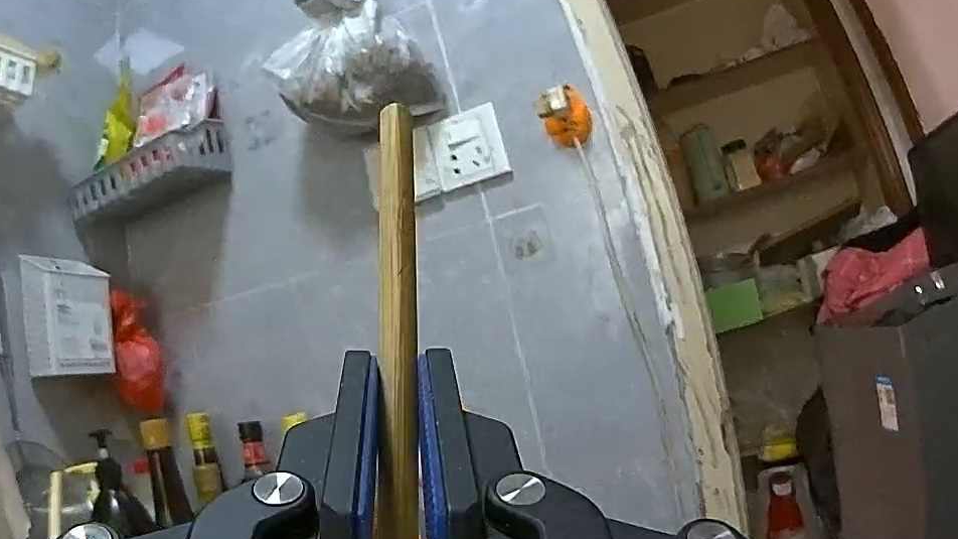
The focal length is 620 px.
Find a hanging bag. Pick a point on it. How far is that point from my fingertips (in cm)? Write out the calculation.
Where the fingertips would meet: pixel (392, 379), depth ≈ 12.9 cm
Hanging bag: pixel (344, 50), depth ≈ 70.5 cm
Forward = object depth − fingertip depth = 70.5 − 12.9 = 57.6 cm
Right of the fingertips ≈ -5.1 cm
Down from the fingertips ≈ -22.0 cm
Straight-line distance = √(forward² + right² + down²) = √(57.6² + (-5.1)² + (-22.0)²) = 61.9 cm
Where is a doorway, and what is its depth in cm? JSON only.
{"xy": [847, 141], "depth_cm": 153.4}
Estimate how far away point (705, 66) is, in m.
1.822
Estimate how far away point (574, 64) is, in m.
0.677
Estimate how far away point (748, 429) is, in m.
1.563
